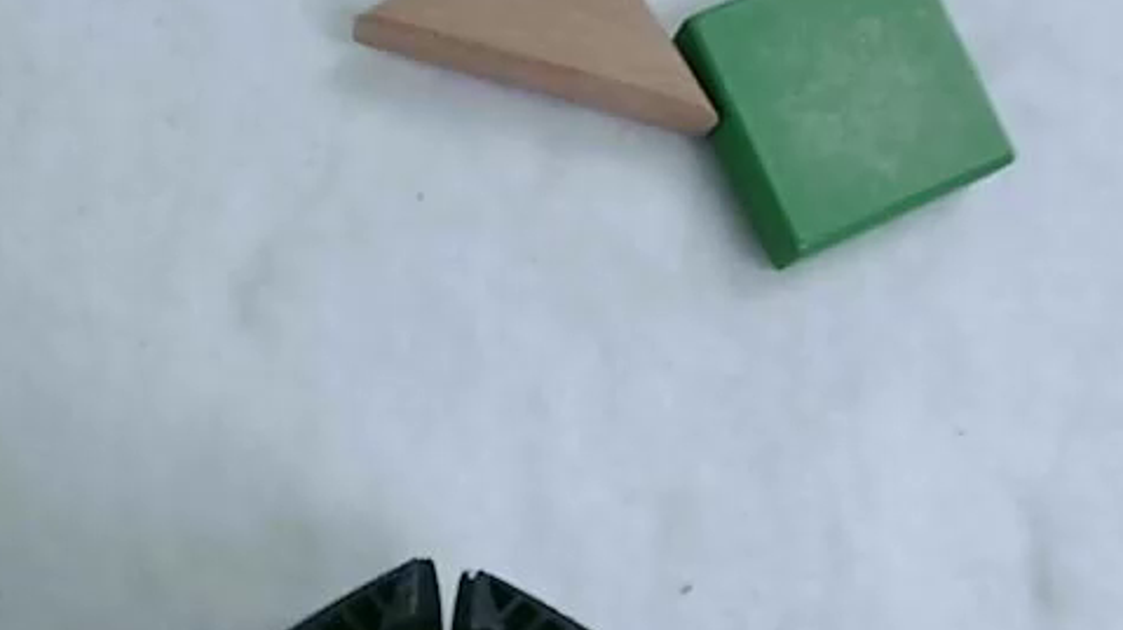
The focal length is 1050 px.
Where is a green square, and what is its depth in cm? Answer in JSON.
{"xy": [835, 71], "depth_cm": 14.0}
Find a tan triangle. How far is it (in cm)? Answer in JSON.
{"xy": [540, 12], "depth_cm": 13.5}
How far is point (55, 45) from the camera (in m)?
0.133
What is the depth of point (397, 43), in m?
0.136
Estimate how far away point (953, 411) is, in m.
0.147
